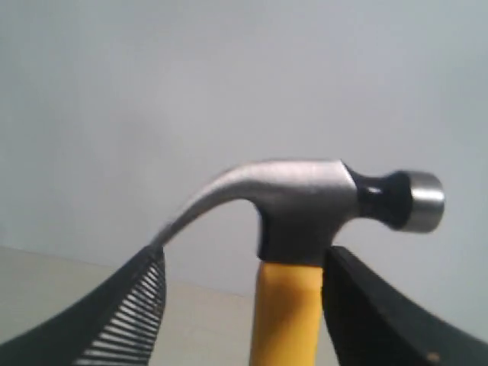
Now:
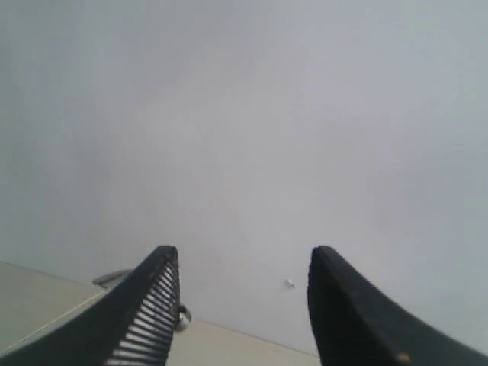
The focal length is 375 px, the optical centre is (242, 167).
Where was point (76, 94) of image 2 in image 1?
[71, 60]
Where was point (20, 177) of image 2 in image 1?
[26, 157]
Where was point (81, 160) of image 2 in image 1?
[84, 132]
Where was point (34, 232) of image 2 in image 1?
[47, 213]
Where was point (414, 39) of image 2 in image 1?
out of view
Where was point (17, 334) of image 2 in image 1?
[37, 315]
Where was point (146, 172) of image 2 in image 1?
[151, 137]
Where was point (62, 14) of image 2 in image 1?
out of view
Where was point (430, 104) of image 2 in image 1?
[467, 14]
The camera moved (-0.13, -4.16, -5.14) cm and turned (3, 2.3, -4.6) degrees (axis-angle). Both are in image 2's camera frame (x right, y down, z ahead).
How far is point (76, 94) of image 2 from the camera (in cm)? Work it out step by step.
Match in image 1: (71, 60)
Lens distortion: small
Without the rotation = (71, 60) rotated by (-3, -2.3, 4.6) degrees = (64, 65)
Shift in y = 65 - 94 = -29 px
Pixels from centre = 65 - 167 = -102 px
Depth = (focal length × move down - pixels from centre × move ahead) / shift = (375 × (-4.16) - (-102) × (-5.14)) / (-29) = (-1560 - 524.28) / (-29) = -2084.28 / (-29) = 71.9 cm
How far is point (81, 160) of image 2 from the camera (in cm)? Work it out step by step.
Match in image 1: (84, 132)
Lens distortion: small
Without the rotation = (84, 132) rotated by (-3, -2.3, 4.6) degrees = (69, 138)
Shift in y = 138 - 160 = -22 px
Pixels from centre = 138 - 167 = -29 px
Depth = (focal length × move down - pixels from centre × move ahead) / shift = (375 × (-4.16) - (-29) × (-5.14)) / (-22) = (-1560 - 149.06) / (-22) = -1709.06 / (-22) = 77.7 cm
